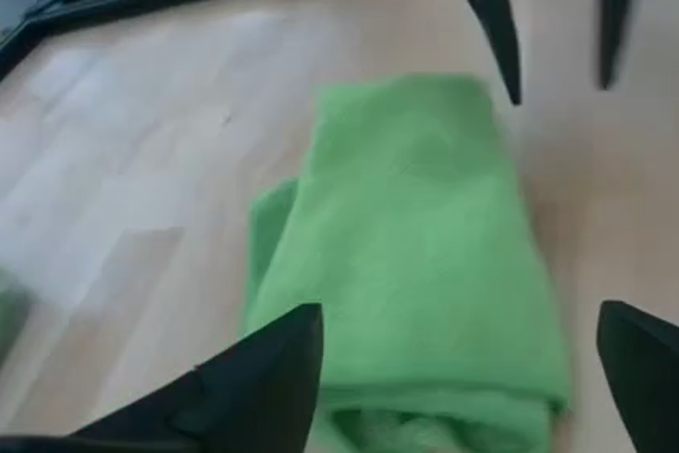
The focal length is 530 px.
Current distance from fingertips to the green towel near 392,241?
around 9.3cm
